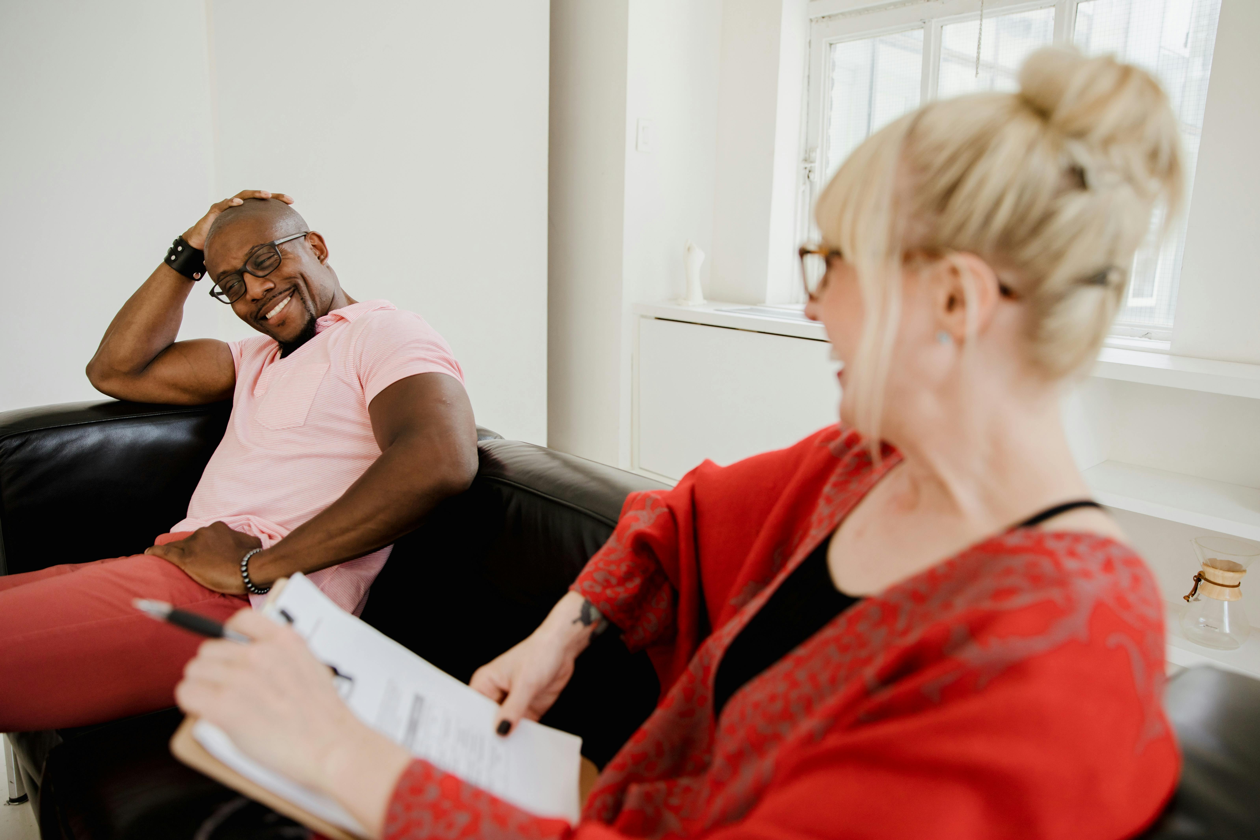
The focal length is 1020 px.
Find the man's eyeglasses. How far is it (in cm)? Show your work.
Location: (253, 267)
Opposite edges: (214, 299), (309, 231)
Size in pixels = √((309 − 214)² + (299 − 231)²) = 117 px
Physical size ≈ 13.5 cm
Depth = focal length × physical size / size in pixels = 1020 × 13.5 / 117 = 117.7 cm
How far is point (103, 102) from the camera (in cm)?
151.7
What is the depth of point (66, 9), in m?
1.465
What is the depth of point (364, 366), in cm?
111.9
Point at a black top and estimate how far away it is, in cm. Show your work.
Location: (800, 617)
Opposite edges: (713, 678), (1088, 500)
Size in pixels = √((1088 − 713)² + (678 − 500)²) = 415 px
Physical size ≈ 26.3 cm
Depth = focal length × physical size / size in pixels = 1020 × 26.3 / 415 = 64.6 cm
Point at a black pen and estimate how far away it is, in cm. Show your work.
Location: (204, 623)
Opposite edges: (131, 601), (351, 676)
Size in pixels = √((351 − 131)² + (676 − 601)²) = 232 px
Physical size ≈ 12.8 cm
Depth = focal length × physical size / size in pixels = 1020 × 12.8 / 232 = 56.3 cm
